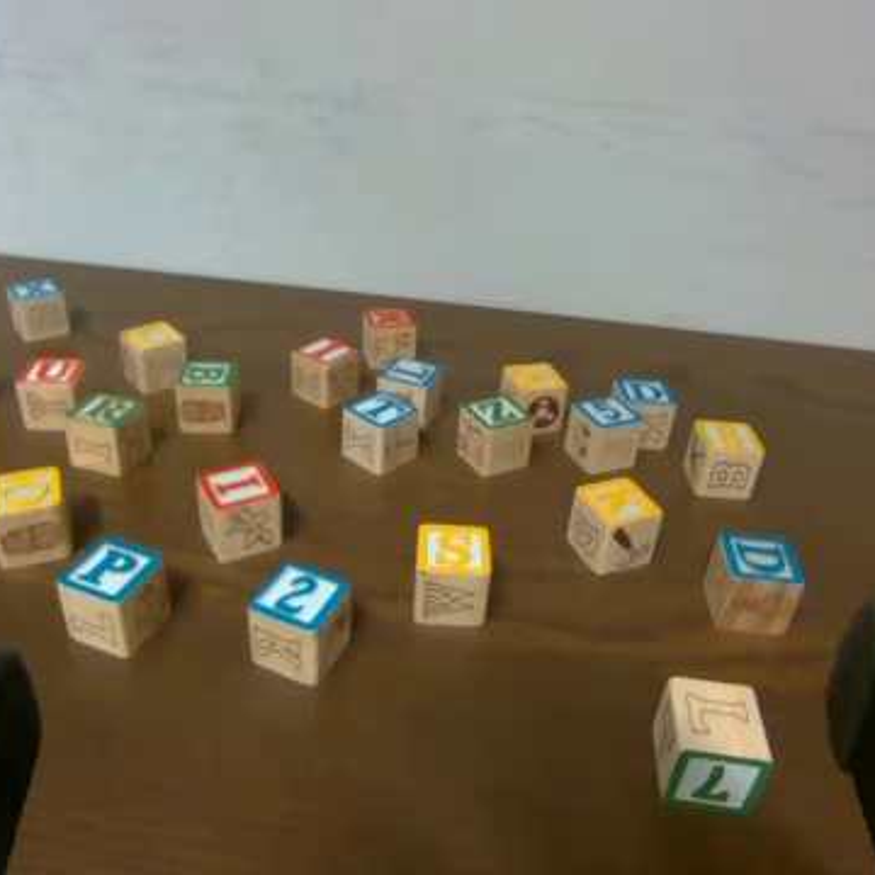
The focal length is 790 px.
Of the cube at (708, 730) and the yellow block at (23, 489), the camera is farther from the yellow block.
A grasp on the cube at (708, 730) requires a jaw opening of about 0.04 m.
